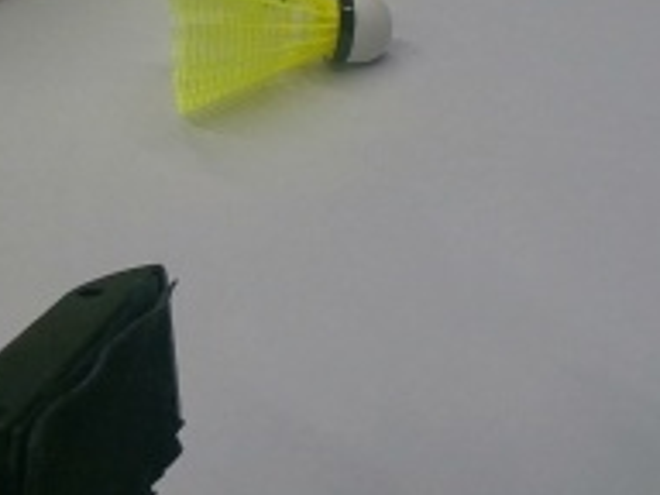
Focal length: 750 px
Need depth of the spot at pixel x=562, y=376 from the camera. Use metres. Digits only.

0.174

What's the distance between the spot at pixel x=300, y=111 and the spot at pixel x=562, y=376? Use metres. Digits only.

0.142

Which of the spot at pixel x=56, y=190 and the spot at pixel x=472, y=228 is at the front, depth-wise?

spot at pixel x=472, y=228

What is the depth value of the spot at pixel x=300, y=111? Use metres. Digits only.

0.272

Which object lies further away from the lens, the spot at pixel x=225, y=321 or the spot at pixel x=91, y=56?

spot at pixel x=91, y=56

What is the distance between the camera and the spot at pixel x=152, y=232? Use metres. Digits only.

0.232

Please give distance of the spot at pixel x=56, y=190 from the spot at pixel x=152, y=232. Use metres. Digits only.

0.044

